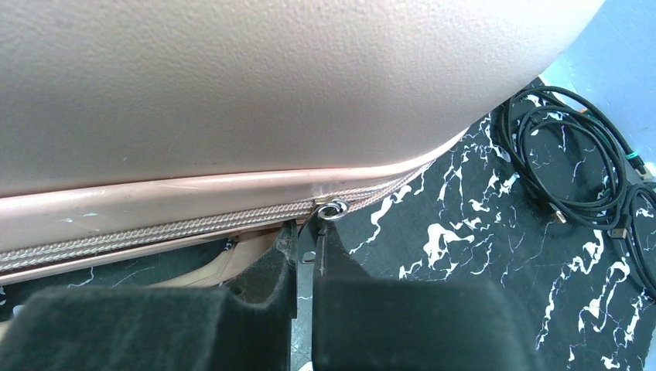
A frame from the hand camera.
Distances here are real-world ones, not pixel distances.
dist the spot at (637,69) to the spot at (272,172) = 48.6 cm
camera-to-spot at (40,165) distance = 7.5 cm
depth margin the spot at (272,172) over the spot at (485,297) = 7.4 cm
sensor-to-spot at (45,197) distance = 8.1 cm
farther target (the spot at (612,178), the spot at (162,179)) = the spot at (612,178)
